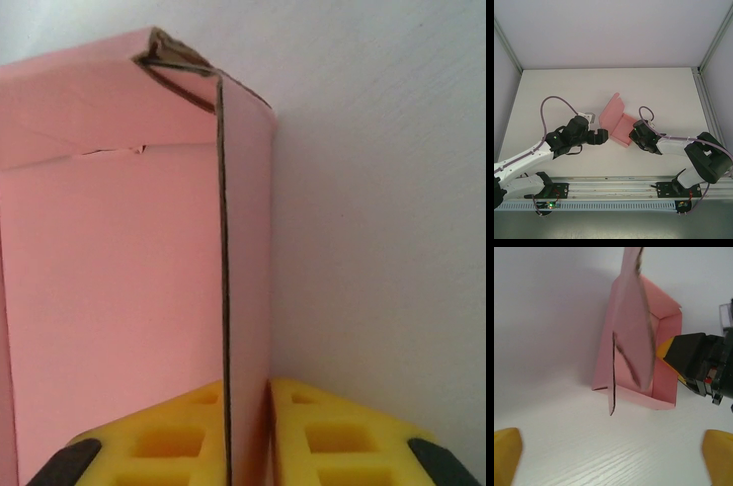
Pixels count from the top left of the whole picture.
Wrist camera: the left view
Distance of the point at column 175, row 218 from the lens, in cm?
9.9
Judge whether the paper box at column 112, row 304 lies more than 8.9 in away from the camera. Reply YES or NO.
NO.
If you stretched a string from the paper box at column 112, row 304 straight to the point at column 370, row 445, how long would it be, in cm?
7.7
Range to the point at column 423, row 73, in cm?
7.0
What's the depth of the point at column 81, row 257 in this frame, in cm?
11.8
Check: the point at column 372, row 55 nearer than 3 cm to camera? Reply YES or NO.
NO.
